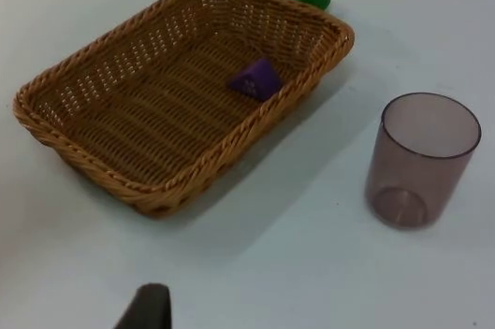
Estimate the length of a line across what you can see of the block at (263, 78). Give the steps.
Actual span ≈ 3.8 cm
Edge pixels: (243, 92), (275, 71)
Span in pixels = √((275 - 243)² + (92 - 71)²) = 38 px
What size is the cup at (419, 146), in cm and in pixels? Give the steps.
Actual span ≈ 10.8 cm
Edge pixels: (382, 219), (446, 97)
Span in pixels = √((446 - 382)² + (219 - 97)²) = 138 px
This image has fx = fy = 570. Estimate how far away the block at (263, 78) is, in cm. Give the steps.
Depth = focal length × actual span / span in pixels = 570 × 3.8 / 38 = 57.0 cm
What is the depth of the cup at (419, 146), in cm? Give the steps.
Depth = focal length × actual span / span in pixels = 570 × 10.8 / 138 = 44.6 cm
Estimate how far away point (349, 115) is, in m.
0.567
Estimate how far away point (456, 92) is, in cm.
58.4
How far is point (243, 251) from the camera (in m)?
0.463
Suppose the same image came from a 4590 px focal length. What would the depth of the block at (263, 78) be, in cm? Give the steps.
Depth = focal length × actual span / span in pixels = 4590 × 3.8 / 38 = 459.0 cm
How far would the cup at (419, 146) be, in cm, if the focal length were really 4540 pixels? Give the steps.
Depth = focal length × actual span / span in pixels = 4540 × 10.8 / 138 = 355.3 cm
